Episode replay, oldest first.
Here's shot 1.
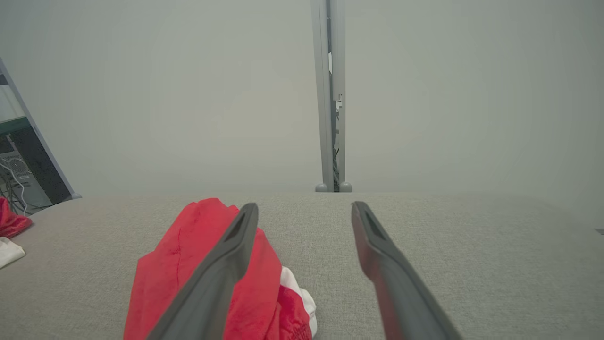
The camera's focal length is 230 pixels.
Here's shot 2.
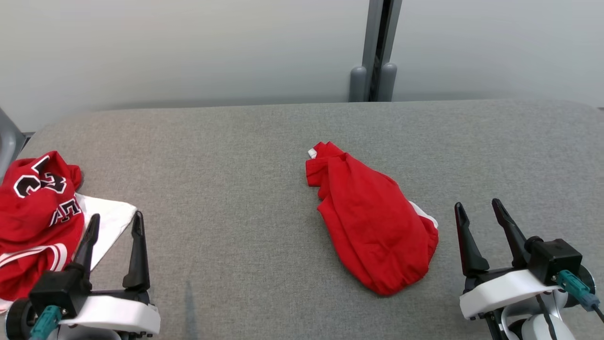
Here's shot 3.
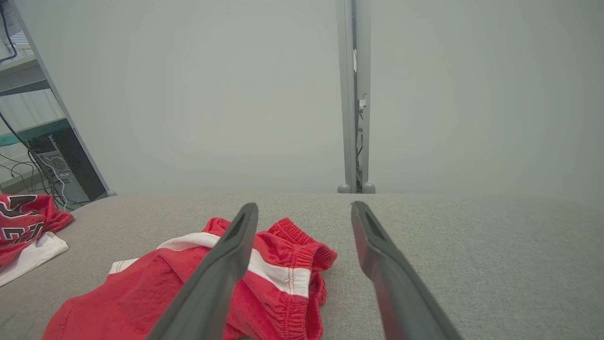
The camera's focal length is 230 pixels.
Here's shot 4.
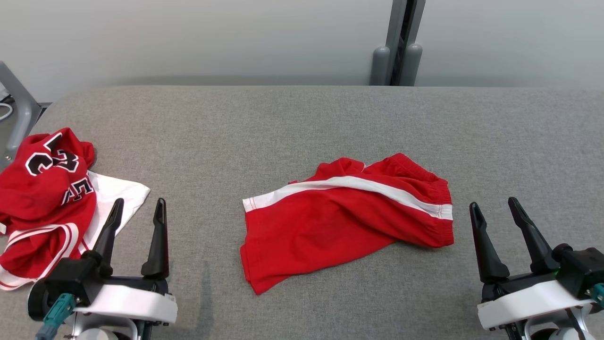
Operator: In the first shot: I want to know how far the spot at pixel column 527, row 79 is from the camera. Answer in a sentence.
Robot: It's roughly 0.530 m from the lens.
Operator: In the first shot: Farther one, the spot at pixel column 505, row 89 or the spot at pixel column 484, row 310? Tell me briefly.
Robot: The spot at pixel column 505, row 89.
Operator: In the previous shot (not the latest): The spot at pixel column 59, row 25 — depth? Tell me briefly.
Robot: About 0.667 m.
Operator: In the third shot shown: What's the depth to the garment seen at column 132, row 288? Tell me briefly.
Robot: 0.229 m.
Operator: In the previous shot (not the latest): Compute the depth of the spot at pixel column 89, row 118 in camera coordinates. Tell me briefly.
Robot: 0.797 m or so.
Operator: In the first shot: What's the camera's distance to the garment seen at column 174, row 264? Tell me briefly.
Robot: 0.188 m.
